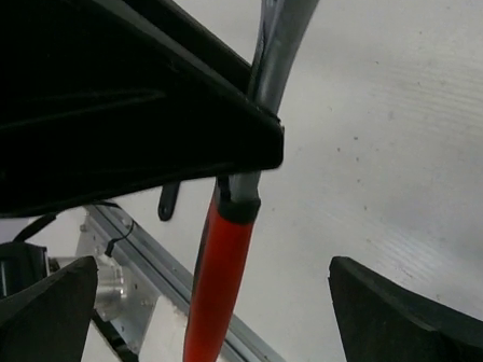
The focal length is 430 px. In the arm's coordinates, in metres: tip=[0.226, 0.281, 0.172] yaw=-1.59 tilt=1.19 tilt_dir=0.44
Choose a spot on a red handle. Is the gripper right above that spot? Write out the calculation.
Red handle: at (226, 234)
Spot straight below the gripper: (210, 268)
Gap right in the picture ~ 0.014 m
Gap up in the picture ~ 0.011 m
Picture right, in the arm's axes = (cos(yaw), sin(yaw)) = (cos(-1.59), sin(-1.59)) = (-0.019, -1.000)
Picture up, in the arm's axes = (-sin(yaw), cos(yaw)) = (1.000, -0.019)
Move = gap right * picture right + gap up * picture up = 0.014 * (-0.019, -1.000) + 0.011 * (1.000, -0.019) = (0.011, -0.014) m
Goal = tip + move = (0.226, 0.281) + (0.011, -0.014) = (0.237, 0.267) m
Distance to move = sqrt(0.011**2 + (-0.014)**2) = 0.018 m
Lined up (within 0.02 m)? 0.018 < 0.02, so yes
